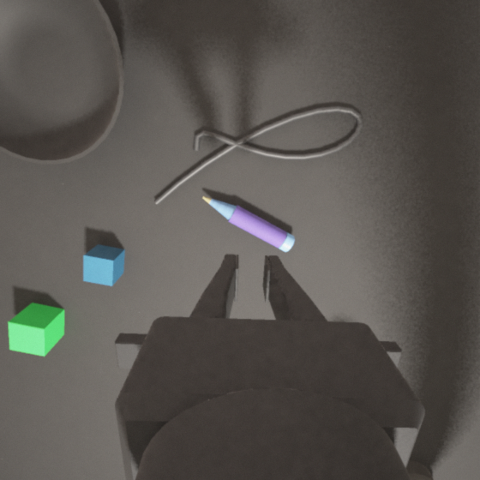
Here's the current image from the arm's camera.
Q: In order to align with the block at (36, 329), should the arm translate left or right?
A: Left
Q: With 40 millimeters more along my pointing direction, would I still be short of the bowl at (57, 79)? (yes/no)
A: Yes
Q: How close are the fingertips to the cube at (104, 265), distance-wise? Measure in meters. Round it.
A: About 0.16 meters
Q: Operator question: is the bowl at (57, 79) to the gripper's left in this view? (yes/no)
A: Yes
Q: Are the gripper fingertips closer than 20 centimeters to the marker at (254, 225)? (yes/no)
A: Yes
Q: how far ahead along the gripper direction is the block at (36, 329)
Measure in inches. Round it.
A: About 3 inches
